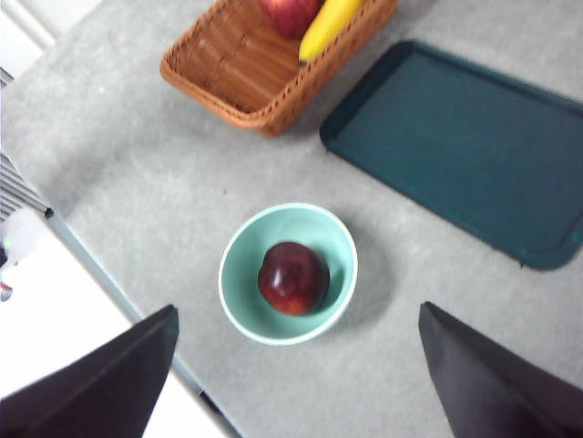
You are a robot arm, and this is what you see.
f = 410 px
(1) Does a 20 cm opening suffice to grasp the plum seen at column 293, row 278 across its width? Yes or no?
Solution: Yes.
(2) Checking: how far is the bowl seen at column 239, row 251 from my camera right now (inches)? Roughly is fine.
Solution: Roughly 15 in.
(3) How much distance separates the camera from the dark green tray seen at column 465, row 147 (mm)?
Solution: Roughly 398 mm.
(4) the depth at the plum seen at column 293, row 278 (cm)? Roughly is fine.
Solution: Roughly 34 cm.
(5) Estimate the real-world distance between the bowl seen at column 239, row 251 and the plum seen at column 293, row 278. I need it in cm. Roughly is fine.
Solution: Roughly 7 cm.
